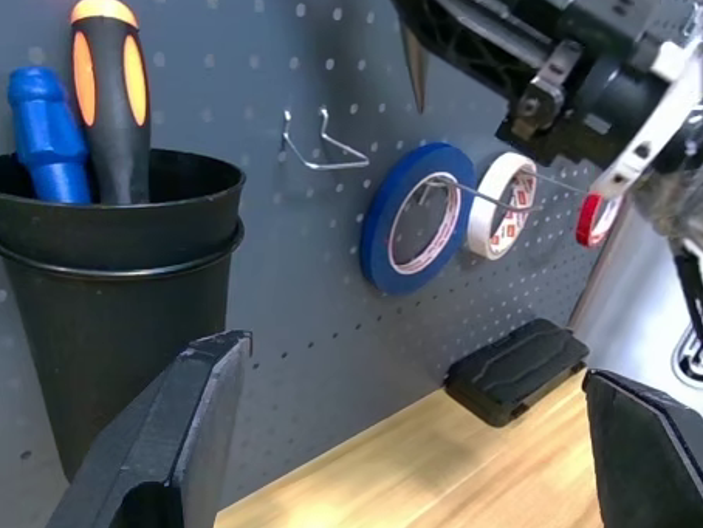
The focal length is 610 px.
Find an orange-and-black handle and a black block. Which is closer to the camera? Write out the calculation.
Orange-and-black handle: at (110, 93), depth ≈ 21.3 cm
Black block: at (517, 366), depth ≈ 66.0 cm
Depths: 21.3 < 66.0
Answer: orange-and-black handle
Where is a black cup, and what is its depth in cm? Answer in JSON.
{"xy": [107, 308], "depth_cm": 20.2}
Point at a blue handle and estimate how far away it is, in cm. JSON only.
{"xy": [45, 132], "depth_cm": 20.8}
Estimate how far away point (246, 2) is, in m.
0.27
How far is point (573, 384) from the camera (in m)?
0.70
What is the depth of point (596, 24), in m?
0.24
